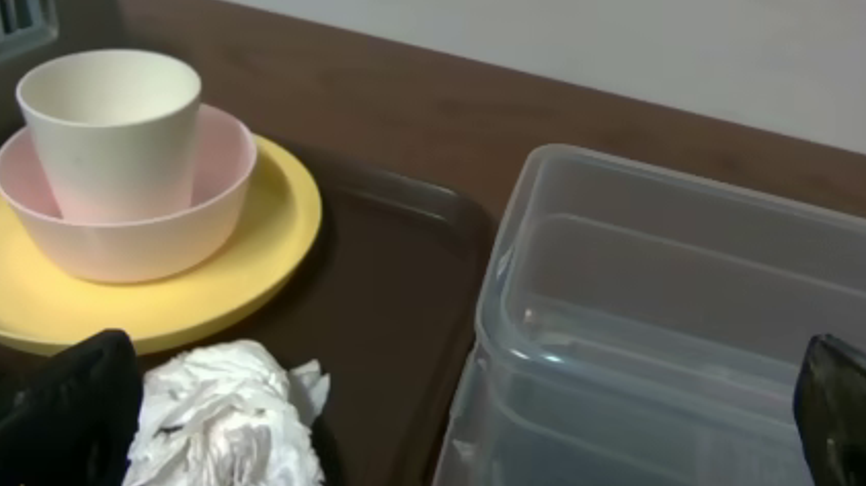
range to the white cup at x=111, y=99 from gripper tips	11.3 in
left or right the yellow plate at x=40, y=308	left
depth to the yellow plate at x=40, y=308	11.6 in
